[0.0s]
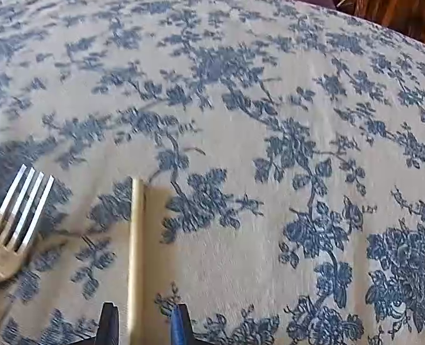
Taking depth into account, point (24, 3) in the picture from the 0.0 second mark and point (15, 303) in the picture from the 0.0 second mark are forty-eight centimetres apart.
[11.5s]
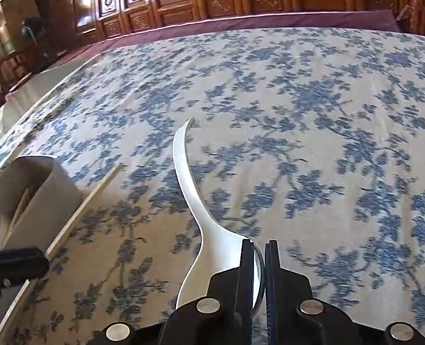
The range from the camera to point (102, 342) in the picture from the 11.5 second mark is six centimetres.
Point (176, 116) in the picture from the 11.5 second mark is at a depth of thirty-seven centimetres.
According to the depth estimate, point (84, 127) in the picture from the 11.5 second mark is forty-three centimetres from the camera.
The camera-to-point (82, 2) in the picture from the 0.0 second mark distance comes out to forty-two centimetres.
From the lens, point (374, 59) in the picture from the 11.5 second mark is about thirty-seven centimetres away.
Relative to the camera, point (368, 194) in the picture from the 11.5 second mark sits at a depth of twenty-one centimetres.
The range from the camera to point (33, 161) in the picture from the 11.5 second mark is thirty-one centimetres.
